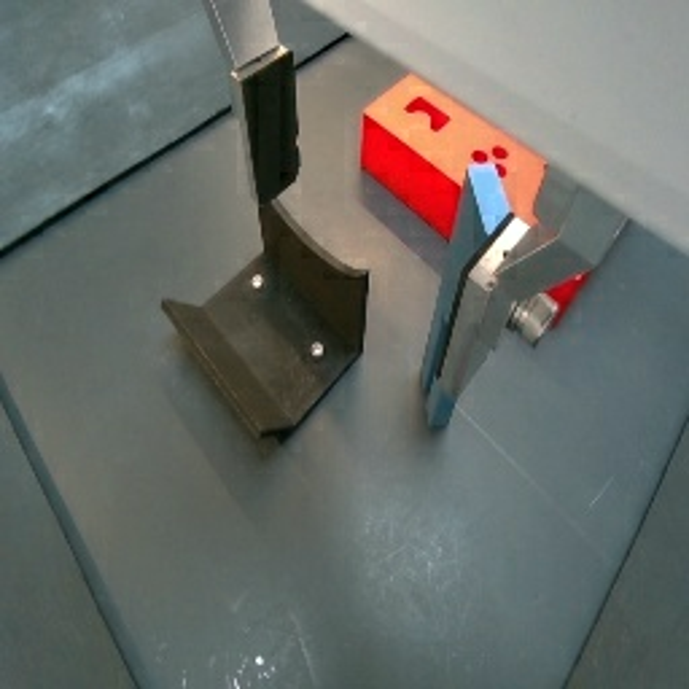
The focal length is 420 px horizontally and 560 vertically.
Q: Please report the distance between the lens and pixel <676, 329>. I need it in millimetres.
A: 363 millimetres
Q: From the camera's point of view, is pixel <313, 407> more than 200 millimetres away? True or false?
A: true
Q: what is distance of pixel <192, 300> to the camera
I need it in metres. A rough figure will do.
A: 0.37 metres
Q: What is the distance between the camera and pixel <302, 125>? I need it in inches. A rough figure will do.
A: 19 inches
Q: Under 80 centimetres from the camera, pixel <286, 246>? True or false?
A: true
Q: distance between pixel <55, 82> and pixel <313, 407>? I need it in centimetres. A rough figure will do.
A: 35 centimetres
